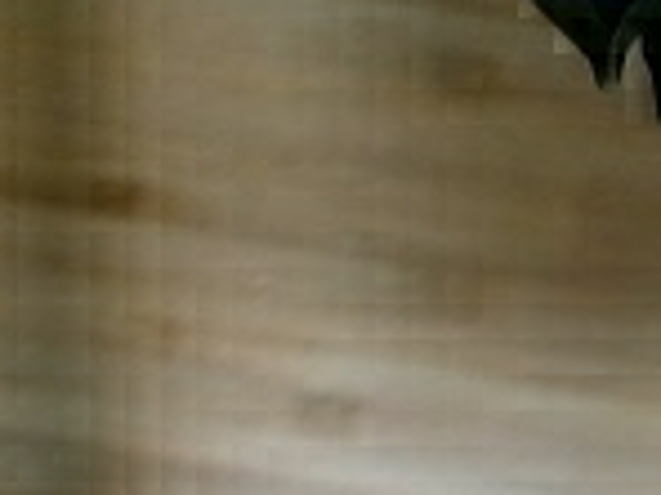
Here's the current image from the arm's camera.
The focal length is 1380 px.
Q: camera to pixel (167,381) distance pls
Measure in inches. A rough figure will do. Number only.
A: 9
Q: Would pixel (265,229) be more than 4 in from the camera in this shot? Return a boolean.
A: true
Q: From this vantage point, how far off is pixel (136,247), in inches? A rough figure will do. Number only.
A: 9
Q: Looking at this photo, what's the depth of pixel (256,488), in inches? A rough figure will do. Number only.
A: 8
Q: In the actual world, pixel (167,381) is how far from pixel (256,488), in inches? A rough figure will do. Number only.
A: 1
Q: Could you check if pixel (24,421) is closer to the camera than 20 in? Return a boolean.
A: true
